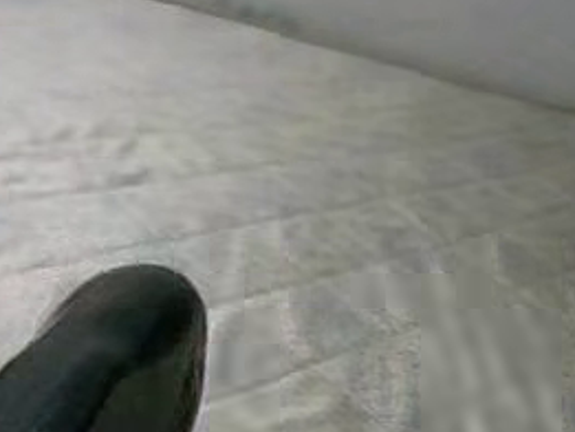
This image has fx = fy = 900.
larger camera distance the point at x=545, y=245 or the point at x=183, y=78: The point at x=183, y=78.
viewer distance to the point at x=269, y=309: 780 mm.
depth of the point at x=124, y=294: 95 mm.
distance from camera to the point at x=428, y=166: 1118 mm.
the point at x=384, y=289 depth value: 844 mm.
